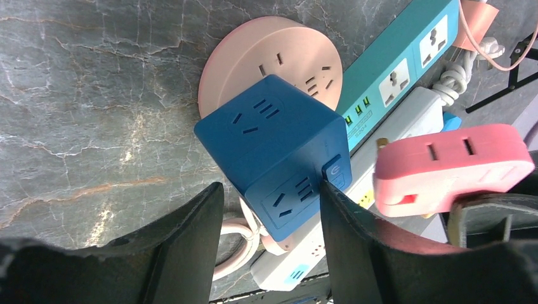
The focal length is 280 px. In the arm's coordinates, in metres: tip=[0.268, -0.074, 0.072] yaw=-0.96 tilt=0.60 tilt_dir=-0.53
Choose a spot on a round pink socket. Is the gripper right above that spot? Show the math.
Round pink socket: at (272, 63)
Spot straight below the gripper: (269, 187)
Gap right in the picture ≈ 0.028 m
Gap up in the picture ≈ 0.051 m
Picture right, in the arm's axes = (cos(yaw), sin(yaw)) = (cos(-0.96), sin(-0.96)) = (0.574, -0.819)
Picture up, in the arm's axes = (-sin(yaw), cos(yaw)) = (0.819, 0.574)
Move = gap right × picture right + gap up × picture up = 0.028 × (0.574, -0.819) + 0.051 × (0.819, 0.574) = (0.058, 0.006) m
Goal = tip + move = (0.268, -0.074) + (0.058, 0.006) = (0.326, -0.068) m
Distance to move = √(0.058² + 0.006²) = 0.058 m
Lined up (within 0.02 m)? 0.058 ≥ 0.02, so no
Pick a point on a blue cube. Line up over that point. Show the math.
Blue cube: at (272, 152)
Spot straight below the gripper: (269, 187)
Gap right in the picture ≈ -0.003 m
Gap up in the picture ≈ 0.032 m
Picture right, in the arm's axes = (cos(yaw), sin(yaw)) = (cos(-0.96), sin(-0.96)) = (0.574, -0.819)
Picture up, in the arm's axes = (-sin(yaw), cos(yaw)) = (0.819, 0.574)
Move = gap right × picture right + gap up × picture up = -0.003 × (0.574, -0.819) + 0.032 × (0.819, 0.574) = (0.024, 0.021) m
Goal = tip + move = (0.268, -0.074) + (0.024, 0.021) = (0.292, -0.053) m
Distance to move = √(0.024² + 0.021²) = 0.032 m
Lined up before the move (within 0.02 m)? 0.032 ≥ 0.02, so no
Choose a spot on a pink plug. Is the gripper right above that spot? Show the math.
Pink plug: at (453, 168)
Spot straight below the gripper: (269, 187)
Gap right in the picture ≈ 0.043 m
Gap up in the picture ≈ 0.038 m
Picture right, in the arm's axes = (cos(yaw), sin(yaw)) = (cos(-0.96), sin(-0.96)) = (0.574, -0.819)
Picture up, in the arm's axes = (-sin(yaw), cos(yaw)) = (0.819, 0.574)
Move = gap right × picture right + gap up × picture up = 0.043 × (0.574, -0.819) + 0.038 × (0.819, 0.574) = (0.056, -0.013) m
Goal = tip + move = (0.268, -0.074) + (0.056, -0.013) = (0.324, -0.087) m
Distance to move = √(0.056² + (-0.013)²) = 0.057 m
Lined up (within 0.02 m)? 0.057 ≥ 0.02, so no
